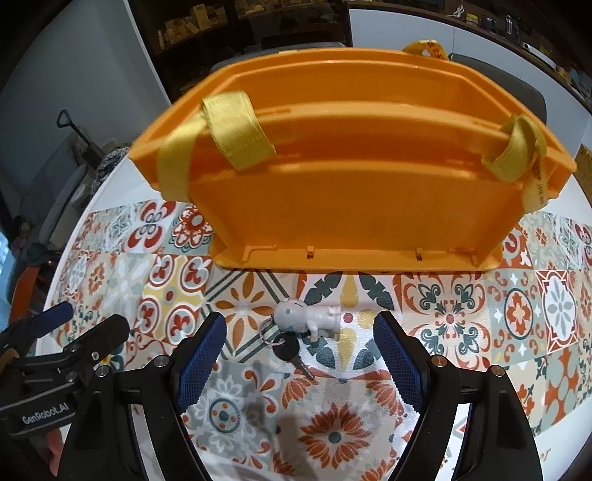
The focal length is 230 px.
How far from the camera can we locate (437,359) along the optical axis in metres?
0.07

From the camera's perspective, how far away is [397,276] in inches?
7.43

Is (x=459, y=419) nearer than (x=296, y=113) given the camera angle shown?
No

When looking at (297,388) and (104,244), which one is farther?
(104,244)

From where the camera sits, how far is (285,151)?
0.10 metres

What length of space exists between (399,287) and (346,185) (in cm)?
11.1

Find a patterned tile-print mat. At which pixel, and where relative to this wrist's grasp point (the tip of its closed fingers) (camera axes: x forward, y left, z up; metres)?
[481,315], offset (0.025, -0.164, -0.018)

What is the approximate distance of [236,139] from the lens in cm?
8.3

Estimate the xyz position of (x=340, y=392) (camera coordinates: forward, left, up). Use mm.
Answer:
(150, -32, -104)

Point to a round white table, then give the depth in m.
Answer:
(110, 184), 0.397 m

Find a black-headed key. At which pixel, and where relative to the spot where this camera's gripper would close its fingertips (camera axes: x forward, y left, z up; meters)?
(286,349), offset (0.040, 0.011, -0.038)

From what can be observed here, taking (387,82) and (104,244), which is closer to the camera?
(387,82)

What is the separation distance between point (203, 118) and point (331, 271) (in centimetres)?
15.8

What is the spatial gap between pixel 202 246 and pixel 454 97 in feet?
1.11

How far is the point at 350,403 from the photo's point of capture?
0.470 feet

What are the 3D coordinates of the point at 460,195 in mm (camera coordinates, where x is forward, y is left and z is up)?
(107, -95, 35)

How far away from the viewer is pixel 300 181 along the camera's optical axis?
0.378 ft

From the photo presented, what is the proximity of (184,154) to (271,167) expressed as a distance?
43 millimetres

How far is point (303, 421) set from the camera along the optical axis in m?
0.14

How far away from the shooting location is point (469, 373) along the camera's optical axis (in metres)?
0.06
